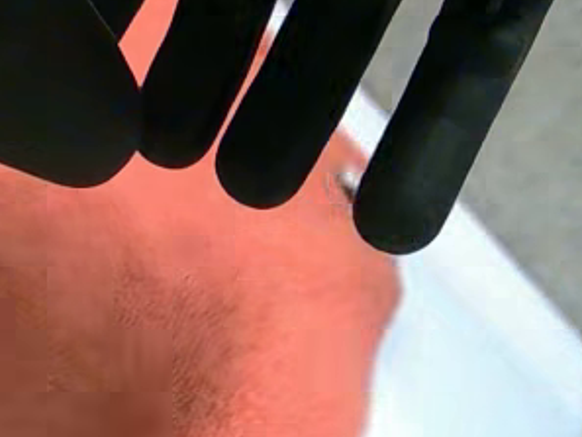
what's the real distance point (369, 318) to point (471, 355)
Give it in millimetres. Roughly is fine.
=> about 99 mm
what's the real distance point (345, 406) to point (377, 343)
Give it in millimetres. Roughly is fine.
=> about 61 mm
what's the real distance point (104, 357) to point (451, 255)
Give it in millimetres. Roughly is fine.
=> about 363 mm
